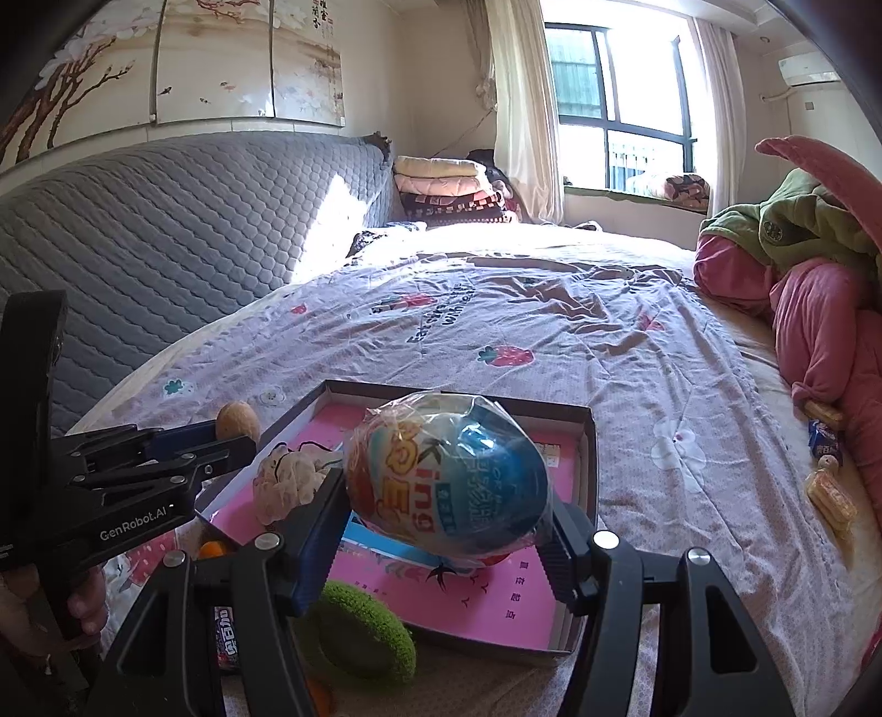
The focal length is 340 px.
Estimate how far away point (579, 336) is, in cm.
49.2
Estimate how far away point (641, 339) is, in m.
0.451
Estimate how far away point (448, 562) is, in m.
0.208
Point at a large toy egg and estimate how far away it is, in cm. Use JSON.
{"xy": [442, 471], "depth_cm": 8.4}
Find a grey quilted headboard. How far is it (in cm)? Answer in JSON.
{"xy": [213, 205], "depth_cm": 68.7}
